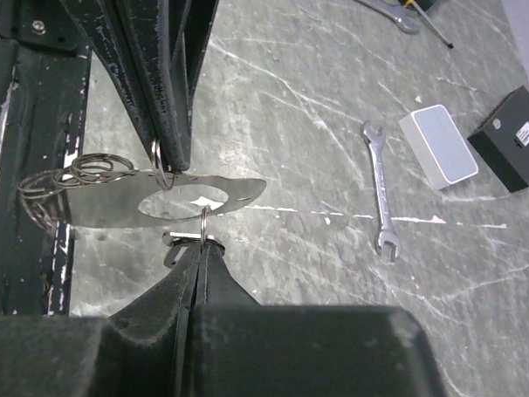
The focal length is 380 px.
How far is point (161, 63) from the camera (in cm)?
11.4
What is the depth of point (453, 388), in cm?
39.9
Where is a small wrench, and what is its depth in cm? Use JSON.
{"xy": [374, 135], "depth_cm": 47.0}
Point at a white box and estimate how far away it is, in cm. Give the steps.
Position in the image: (436, 140)
Opposite edges: (420, 109), (457, 182)
Size in the image = sqrt((457 - 420)**2 + (182 - 109)**2) = 82 px
Physical size ~ 10.3 cm
Distance from the camera = focal length * physical size / size in the image = 380 * 10.3 / 82 = 47.7 cm
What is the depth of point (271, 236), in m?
0.381
